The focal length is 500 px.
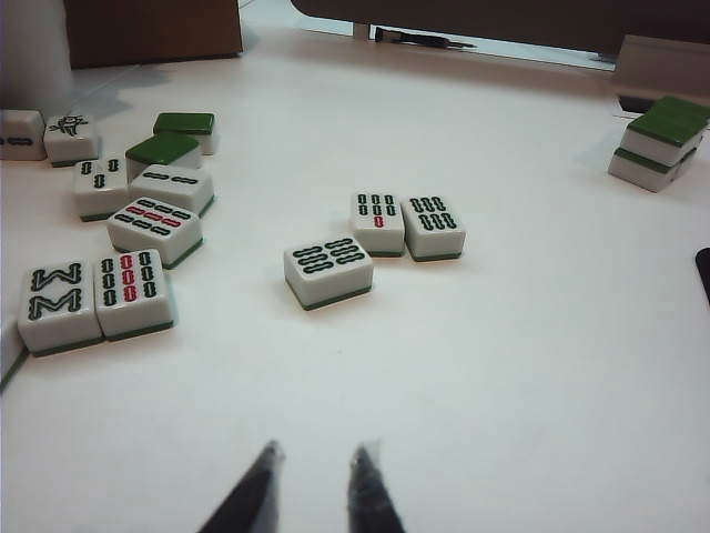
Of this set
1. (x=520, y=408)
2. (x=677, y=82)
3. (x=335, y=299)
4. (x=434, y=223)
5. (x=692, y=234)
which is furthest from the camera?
(x=677, y=82)

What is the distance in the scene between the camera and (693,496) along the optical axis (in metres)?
0.210

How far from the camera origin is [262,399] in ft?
0.774

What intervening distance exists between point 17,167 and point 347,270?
0.298 m

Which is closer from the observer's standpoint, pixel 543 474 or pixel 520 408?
pixel 543 474

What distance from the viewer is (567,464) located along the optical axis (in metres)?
0.219

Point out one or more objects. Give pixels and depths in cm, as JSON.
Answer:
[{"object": "loose tile", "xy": [327, 270], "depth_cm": 27.8}]

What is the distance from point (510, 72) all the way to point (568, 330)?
44.7 cm

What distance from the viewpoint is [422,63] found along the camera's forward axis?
637 mm

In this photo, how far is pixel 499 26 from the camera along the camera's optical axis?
0.641 m

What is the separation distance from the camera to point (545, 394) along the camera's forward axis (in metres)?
0.248

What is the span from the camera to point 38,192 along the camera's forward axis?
36.8cm

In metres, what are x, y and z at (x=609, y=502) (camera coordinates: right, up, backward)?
(0.100, -0.096, -0.207)

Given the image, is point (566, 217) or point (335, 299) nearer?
point (335, 299)

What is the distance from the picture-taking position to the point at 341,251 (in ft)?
0.959

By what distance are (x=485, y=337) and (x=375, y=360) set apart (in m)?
0.064

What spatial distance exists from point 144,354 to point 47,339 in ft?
0.146

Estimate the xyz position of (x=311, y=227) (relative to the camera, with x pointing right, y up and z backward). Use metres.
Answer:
(-0.037, 0.028, -0.350)
